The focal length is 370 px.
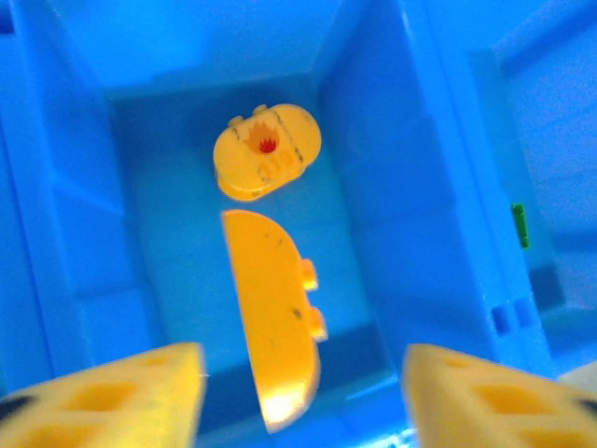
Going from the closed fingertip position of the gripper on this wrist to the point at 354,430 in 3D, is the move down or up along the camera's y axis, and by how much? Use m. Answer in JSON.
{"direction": "down", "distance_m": 0.074}

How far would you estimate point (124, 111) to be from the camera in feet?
0.71

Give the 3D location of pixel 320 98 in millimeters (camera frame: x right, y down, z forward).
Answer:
(14, -82, 239)

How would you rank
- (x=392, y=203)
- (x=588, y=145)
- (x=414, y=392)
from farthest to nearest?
(x=588, y=145) > (x=392, y=203) > (x=414, y=392)

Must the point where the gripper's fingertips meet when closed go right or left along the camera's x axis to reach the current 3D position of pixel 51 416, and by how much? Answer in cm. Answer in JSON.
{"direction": "left", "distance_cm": 4.1}

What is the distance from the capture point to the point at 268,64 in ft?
0.72

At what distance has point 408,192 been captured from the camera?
17.0cm

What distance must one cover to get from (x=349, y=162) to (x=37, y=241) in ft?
0.54

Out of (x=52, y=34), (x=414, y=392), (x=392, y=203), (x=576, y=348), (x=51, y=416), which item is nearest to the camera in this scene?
(x=51, y=416)

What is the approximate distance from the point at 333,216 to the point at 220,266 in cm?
7.9

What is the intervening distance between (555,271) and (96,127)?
0.32 meters

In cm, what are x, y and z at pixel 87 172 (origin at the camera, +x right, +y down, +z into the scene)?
(-8.4, -2.1, 14.5)

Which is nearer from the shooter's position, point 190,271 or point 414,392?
point 414,392

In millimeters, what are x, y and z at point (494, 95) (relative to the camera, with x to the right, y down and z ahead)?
(150, -98, 277)

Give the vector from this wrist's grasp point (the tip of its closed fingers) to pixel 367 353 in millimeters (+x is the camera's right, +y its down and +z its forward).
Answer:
(43, 54, 140)

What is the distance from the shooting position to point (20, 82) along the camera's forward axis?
110 millimetres

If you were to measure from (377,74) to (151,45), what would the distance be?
4.35 inches

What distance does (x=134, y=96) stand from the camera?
21.6 cm

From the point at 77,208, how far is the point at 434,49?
14.6 cm

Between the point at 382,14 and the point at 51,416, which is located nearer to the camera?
the point at 51,416

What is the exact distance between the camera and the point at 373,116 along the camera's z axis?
0.18 metres

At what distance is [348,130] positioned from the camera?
0.21 metres

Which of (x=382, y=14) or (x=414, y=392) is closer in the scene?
(x=414, y=392)

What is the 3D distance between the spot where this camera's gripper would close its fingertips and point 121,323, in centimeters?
8.3

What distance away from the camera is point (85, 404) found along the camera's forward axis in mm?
69

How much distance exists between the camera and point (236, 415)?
0.21m

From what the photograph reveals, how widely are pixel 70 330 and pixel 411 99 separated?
0.481 feet
